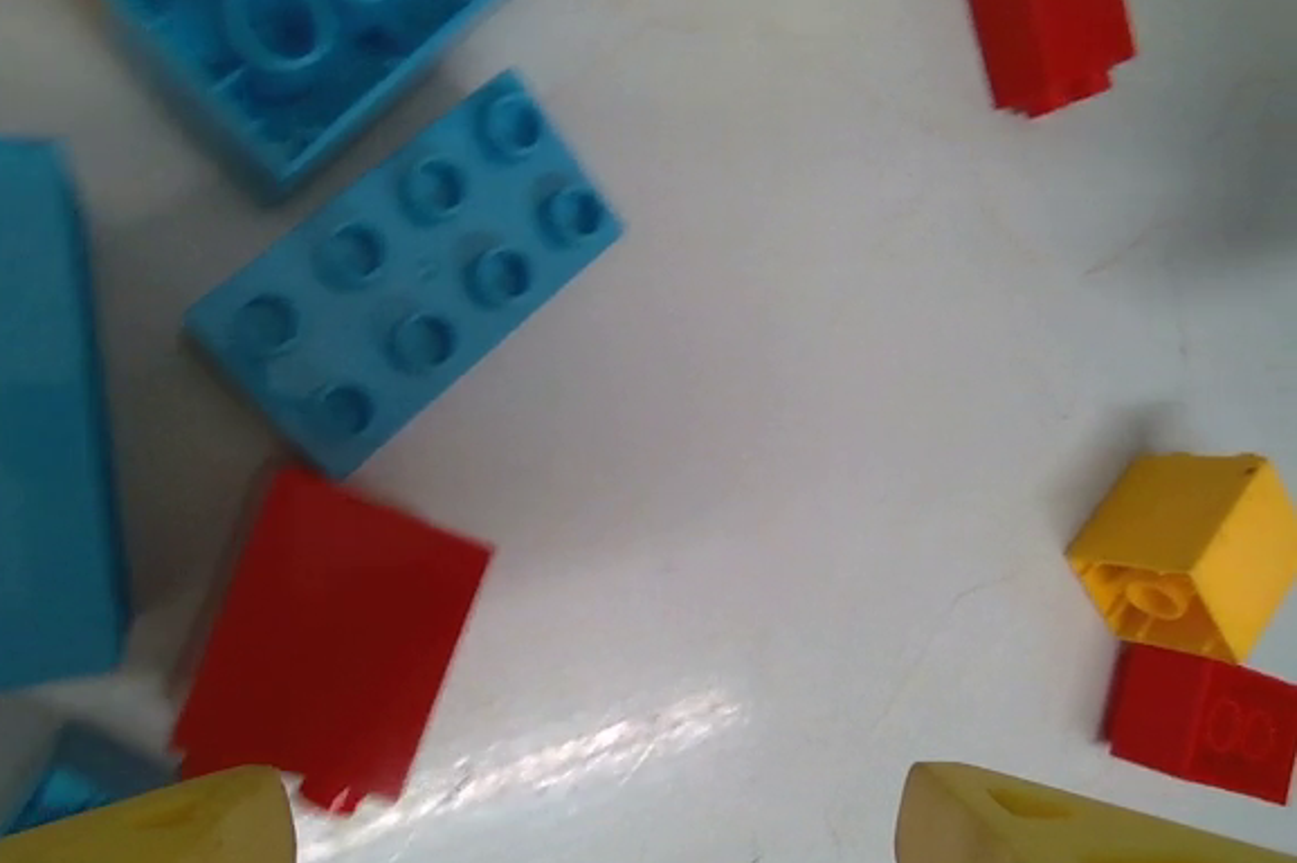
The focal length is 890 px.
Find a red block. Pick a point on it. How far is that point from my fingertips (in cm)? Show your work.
Where the fingertips would meet: at (593, 810), depth ≈ 9.4 cm
Red block: at (336, 630), depth ≈ 11.8 cm
Forward = object depth − fingertip depth = 11.8 − 9.4 = 2.4 cm
Right of the fingertips ≈ -3.4 cm
Down from the fingertips ≈ -1.5 cm
Distance = √(forward² + right² + down²) = √(2.4² + (-3.4)² + (-1.5)²) = 4.4 cm
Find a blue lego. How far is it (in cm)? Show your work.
Location: (365, 313)
Edge pixels: (257, 400), (574, 159)
Size in the image = √((574 − 257)² + (400 − 159)²) = 398 px
True size ≈ 6.2 cm
Depth = focal length × true size / size in the image = 890 × 6.2 / 398 = 13.9 cm
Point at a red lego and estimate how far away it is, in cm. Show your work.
Location: (1203, 720)
Edge pixels: (1190, 781), (1221, 661)
Size in the image = √((1221 − 1190)² + (781 − 661)²) = 124 px
True size ≈ 3.1 cm
Depth = focal length × true size / size in the image = 890 × 3.1 / 124 = 22.2 cm
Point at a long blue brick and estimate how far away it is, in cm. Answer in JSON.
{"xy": [279, 46], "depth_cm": 12.2}
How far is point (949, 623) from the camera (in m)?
0.208
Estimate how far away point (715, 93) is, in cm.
17.4
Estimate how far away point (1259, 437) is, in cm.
25.8
